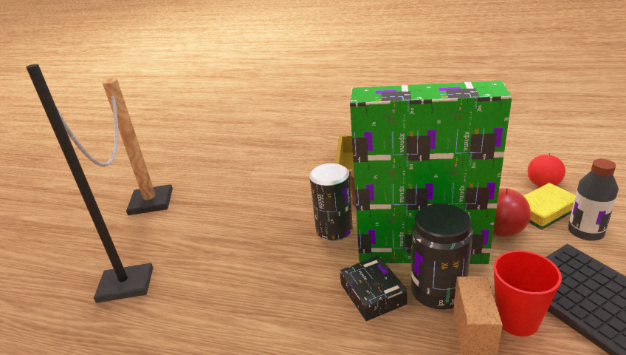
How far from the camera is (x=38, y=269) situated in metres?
0.805

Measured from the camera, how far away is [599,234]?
2.380 feet

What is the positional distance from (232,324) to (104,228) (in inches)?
9.40

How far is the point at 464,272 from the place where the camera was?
2.008 ft

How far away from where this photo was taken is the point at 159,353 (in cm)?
62.6

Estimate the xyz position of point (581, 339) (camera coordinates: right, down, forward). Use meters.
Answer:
(0.341, 0.206, 0.581)

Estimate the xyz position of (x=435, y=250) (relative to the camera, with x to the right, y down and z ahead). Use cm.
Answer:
(15.7, 9.3, 58.4)

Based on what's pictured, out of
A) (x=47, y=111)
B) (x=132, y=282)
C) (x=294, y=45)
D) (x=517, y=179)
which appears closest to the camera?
(x=47, y=111)

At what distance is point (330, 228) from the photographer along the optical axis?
775mm

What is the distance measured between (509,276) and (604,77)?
96.2cm

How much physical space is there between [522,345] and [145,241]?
64.0cm

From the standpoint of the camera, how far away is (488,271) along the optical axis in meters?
0.696

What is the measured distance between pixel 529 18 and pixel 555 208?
1.386 metres

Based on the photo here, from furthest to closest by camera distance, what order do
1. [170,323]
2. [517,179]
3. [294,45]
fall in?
[294,45]
[517,179]
[170,323]

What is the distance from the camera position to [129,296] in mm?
720

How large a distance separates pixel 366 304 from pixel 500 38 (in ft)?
4.582

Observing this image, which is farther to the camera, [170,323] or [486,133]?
[170,323]

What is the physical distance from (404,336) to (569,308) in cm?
22.1

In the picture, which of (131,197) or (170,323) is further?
(131,197)

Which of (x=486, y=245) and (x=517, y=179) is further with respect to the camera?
(x=517, y=179)

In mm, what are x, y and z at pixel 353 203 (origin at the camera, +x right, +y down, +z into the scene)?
(77, 49, 873)

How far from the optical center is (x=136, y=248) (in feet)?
2.722

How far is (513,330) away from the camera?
59.1 cm
